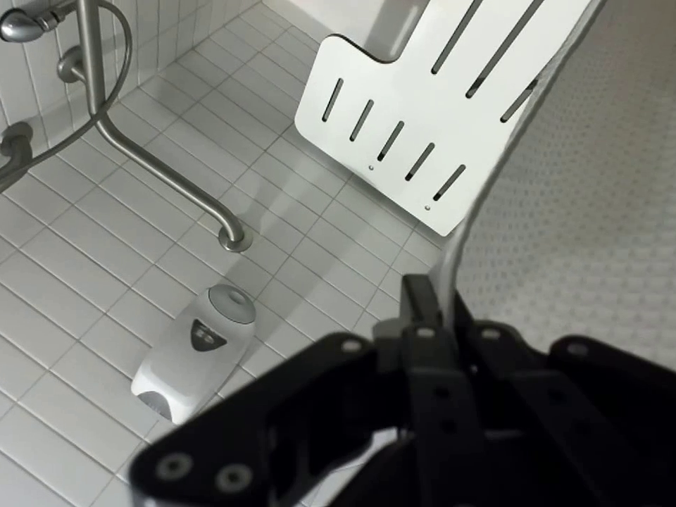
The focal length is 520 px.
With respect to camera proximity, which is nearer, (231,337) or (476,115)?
(231,337)

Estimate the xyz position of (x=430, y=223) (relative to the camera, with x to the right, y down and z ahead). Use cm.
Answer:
(25.6, -8.3, 143.2)

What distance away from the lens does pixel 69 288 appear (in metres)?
1.065

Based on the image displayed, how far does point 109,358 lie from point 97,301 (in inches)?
5.05

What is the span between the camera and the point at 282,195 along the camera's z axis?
135.6cm

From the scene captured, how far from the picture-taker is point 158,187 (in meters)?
1.244

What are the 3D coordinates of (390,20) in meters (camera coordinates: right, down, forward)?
(0.161, -0.717, 1.592)

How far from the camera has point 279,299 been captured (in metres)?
1.210

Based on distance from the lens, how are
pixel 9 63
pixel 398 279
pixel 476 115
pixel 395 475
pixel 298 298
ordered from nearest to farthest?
pixel 395 475 < pixel 9 63 < pixel 476 115 < pixel 298 298 < pixel 398 279

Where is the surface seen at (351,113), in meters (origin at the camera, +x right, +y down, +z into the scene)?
(0.032, -0.350, 1.291)

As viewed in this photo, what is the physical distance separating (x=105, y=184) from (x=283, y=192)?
429 millimetres

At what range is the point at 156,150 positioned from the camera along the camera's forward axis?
1.285m

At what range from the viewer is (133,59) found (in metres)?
1.244

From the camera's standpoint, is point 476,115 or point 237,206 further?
point 237,206

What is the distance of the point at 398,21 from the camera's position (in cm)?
158.3

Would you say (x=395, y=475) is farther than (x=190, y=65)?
No

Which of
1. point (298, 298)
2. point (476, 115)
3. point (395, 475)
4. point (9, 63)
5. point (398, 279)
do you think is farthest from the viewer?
point (398, 279)

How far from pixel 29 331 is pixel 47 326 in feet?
0.101

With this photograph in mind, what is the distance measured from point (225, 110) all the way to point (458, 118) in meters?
0.644

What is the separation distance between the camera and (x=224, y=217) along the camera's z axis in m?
1.216

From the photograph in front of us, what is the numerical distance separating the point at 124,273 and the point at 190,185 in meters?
0.256

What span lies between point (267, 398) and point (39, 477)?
1.005 meters

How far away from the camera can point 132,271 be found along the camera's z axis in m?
1.124
